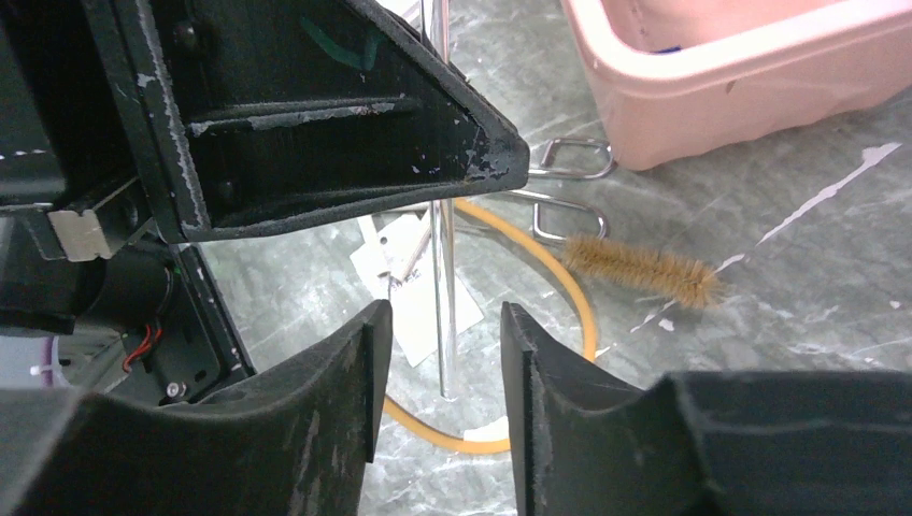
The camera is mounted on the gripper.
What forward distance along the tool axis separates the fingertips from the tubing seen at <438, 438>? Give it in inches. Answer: 0.8 inches
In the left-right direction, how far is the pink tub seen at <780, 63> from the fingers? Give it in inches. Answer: Right: 4.8 inches
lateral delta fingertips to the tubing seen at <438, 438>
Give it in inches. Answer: Left: 0.4 inches
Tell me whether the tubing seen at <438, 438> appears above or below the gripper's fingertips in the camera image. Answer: Below
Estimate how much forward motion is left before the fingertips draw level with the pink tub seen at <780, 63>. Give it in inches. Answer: 3.3 inches
